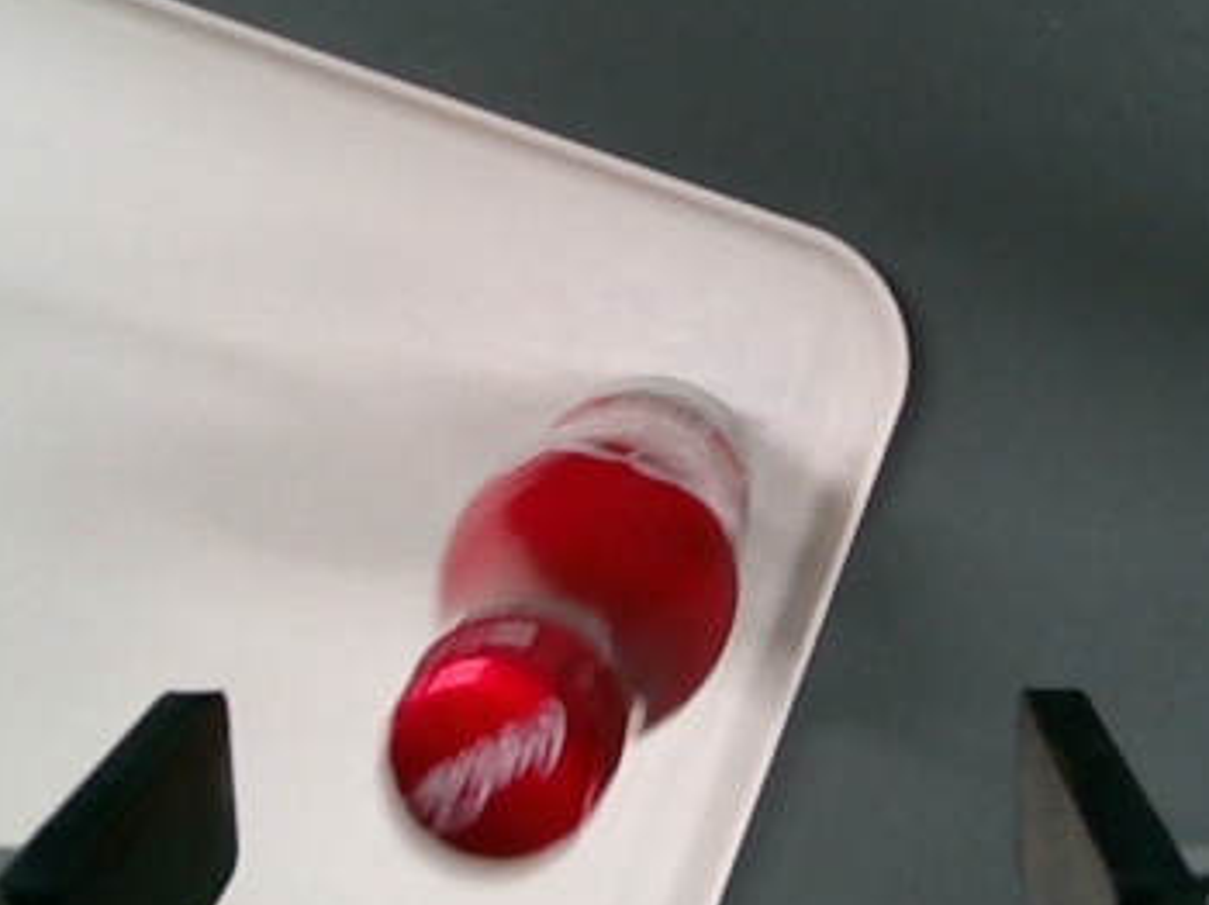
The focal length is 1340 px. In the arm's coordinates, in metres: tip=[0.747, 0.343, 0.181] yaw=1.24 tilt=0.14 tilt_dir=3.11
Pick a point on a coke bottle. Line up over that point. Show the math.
Coke bottle: at (588, 578)
Spot straight below the gripper: (654, 578)
Gap right in the image ≈ -0.011 m
Gap up in the image ≈ 0.001 m
Image right, in the arm's axes = (cos(yaw), sin(yaw)) = (cos(1.24), sin(1.24)) = (0.325, 0.946)
Image up, in the arm's axes = (-sin(yaw), cos(yaw)) = (-0.946, 0.325)
Move = gap right · image right + gap up · image up = -0.011 · (0.325, 0.946) + 0.001 · (-0.946, 0.325) = (-0.005, -0.010) m
New position = tip + move = (0.747, 0.343) + (-0.005, -0.010) = (0.742, 0.333) m
Length of the move = √((-0.005)² + (-0.010)²) = 0.011 m
Lined up already (within 0.02 m)? 0.011 < 0.02, so yes
